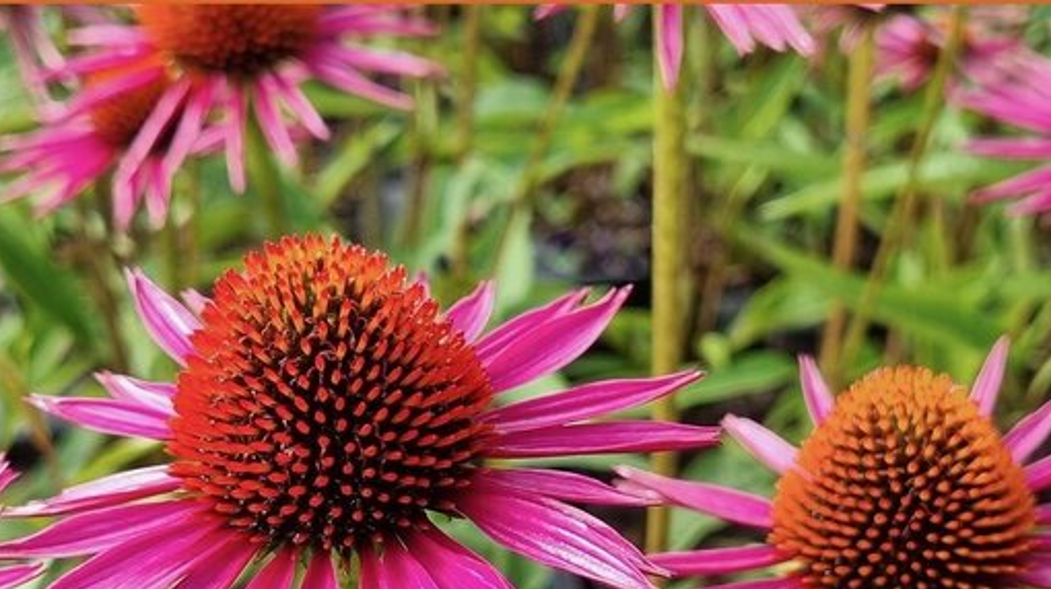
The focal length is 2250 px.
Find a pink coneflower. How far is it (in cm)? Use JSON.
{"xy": [341, 478], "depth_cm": 27.4}
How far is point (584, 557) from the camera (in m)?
0.266
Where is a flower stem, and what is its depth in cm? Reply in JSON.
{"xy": [664, 410], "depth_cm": 34.3}
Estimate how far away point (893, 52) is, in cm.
48.7
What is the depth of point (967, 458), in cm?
29.9
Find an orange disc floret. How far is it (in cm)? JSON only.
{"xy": [328, 398], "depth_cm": 27.5}
